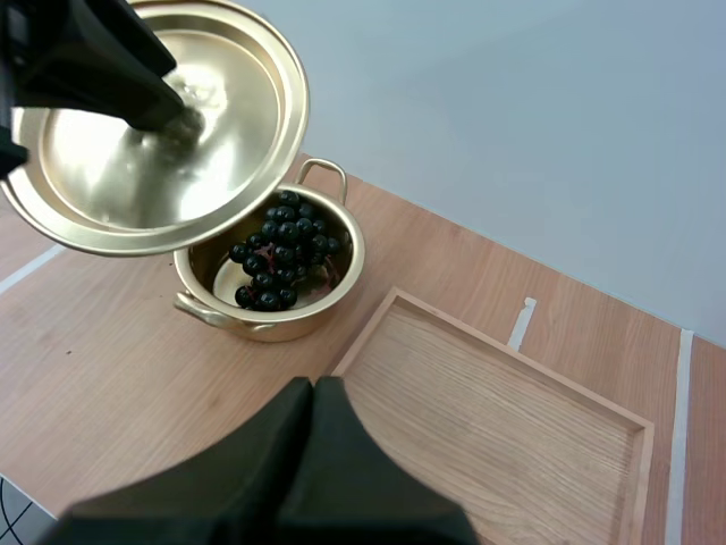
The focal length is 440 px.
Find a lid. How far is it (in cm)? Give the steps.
Pixel: (109, 187)
Edges: (52, 238), (275, 30)
Size in the image = √((275 - 52)² + (238 - 30)²) = 305 px
True size ≈ 16.4 cm
Distance = focal length × true size / size in the image = 440 × 16.4 / 305 = 23.7 cm
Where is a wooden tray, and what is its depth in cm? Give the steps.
Pixel: (542, 460)
Edges: (341, 363), (642, 522)
Size in the image = √((642 - 341)² + (522 - 363)²) = 340 px
True size ≈ 25.8 cm
Distance = focal length × true size / size in the image = 440 × 25.8 / 340 = 33.4 cm
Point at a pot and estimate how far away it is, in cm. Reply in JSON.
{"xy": [266, 328], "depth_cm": 35.5}
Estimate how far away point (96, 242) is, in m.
0.216
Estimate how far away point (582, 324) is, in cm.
46.2
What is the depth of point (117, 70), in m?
0.178
